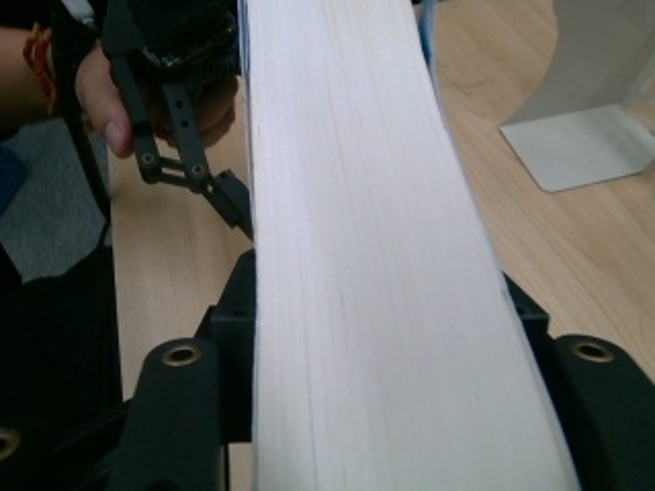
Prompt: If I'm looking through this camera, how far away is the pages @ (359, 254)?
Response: Approx. 0.076 metres

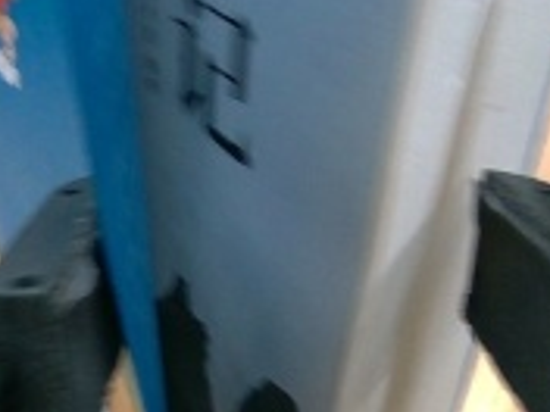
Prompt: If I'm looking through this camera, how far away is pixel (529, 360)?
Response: Approx. 0.081 metres

